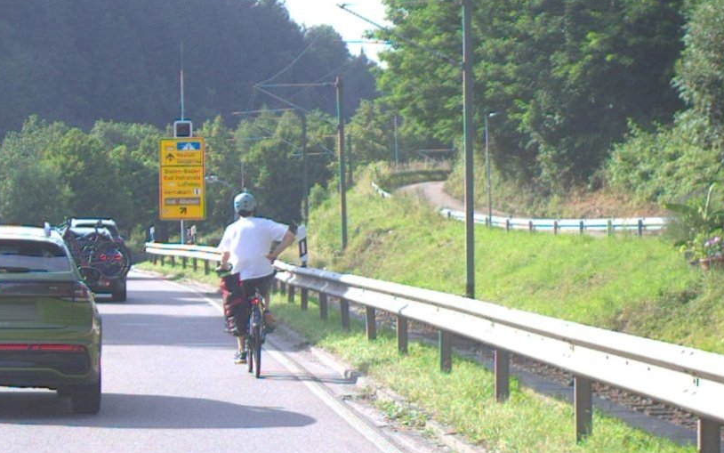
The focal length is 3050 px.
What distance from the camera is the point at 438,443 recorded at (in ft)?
69.2

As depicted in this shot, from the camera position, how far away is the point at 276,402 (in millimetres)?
25689

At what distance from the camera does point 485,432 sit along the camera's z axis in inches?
819

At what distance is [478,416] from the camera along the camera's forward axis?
21819 millimetres

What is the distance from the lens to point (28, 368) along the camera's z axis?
2258cm

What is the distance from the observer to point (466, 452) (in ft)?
66.8

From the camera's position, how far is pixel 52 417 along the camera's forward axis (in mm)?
23573

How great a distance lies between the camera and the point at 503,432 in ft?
65.7
